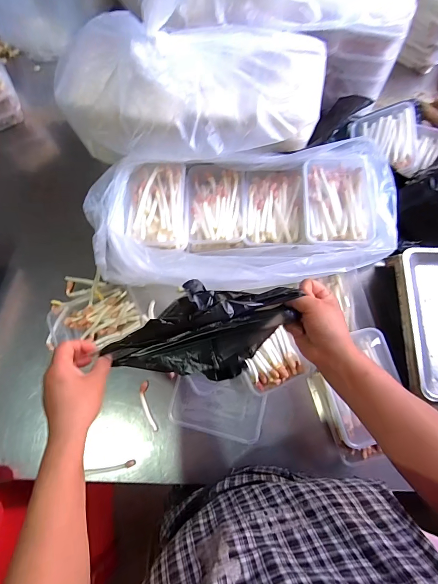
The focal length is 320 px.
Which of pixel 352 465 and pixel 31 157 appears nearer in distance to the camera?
pixel 352 465

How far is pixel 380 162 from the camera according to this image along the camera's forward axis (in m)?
0.52

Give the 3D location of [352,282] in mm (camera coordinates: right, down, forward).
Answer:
(250, -18, 601)

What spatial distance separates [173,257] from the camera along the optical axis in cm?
49.4

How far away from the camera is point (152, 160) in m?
0.56

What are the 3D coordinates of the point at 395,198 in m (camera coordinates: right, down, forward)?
(0.283, -0.150, 0.515)

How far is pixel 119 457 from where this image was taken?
56.9 cm

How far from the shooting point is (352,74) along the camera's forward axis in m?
0.61

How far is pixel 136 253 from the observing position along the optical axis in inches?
20.34

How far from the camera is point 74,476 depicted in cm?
33.6

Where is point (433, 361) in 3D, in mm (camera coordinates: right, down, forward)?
(335, 108, 502)

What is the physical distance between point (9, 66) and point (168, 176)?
66.9 centimetres

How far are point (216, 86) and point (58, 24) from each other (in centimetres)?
56.4

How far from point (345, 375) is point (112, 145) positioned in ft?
1.60

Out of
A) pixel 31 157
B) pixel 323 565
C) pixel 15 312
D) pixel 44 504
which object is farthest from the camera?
pixel 31 157

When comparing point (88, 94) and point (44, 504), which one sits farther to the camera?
point (88, 94)

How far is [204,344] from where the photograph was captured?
416 mm

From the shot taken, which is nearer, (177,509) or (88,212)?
(177,509)

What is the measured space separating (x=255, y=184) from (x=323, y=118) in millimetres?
184

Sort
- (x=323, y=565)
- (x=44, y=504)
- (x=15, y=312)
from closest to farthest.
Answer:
(x=323, y=565), (x=44, y=504), (x=15, y=312)

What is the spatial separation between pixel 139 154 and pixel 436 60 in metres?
0.70

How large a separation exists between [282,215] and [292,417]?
1.219 feet

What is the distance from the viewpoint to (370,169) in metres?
0.53
